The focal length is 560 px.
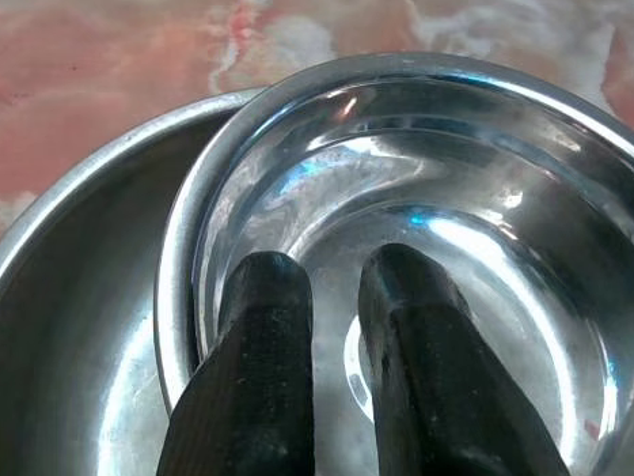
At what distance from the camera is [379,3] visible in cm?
24.6

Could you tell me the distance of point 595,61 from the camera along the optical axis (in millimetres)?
257

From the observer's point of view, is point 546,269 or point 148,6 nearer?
point 546,269

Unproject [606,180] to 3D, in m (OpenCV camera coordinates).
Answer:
(0.084, -0.017, 0.161)

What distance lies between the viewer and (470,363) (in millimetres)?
66

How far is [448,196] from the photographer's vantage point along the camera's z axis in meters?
0.17

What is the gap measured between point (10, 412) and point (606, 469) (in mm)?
146

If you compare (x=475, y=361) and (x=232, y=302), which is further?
(x=232, y=302)

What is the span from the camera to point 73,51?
199 mm

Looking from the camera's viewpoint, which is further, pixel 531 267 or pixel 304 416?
pixel 531 267

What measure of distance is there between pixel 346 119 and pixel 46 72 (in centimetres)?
11.4

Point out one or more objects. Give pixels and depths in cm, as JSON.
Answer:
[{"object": "smaller bowl", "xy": [471, 286], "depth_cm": 17.0}]

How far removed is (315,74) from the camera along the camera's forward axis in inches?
5.51

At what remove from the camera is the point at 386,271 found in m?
0.10

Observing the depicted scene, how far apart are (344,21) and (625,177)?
0.13 meters

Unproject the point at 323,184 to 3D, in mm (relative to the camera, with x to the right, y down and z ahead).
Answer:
(2, -16, 160)

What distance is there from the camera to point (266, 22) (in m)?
0.23

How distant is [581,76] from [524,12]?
1.74 inches
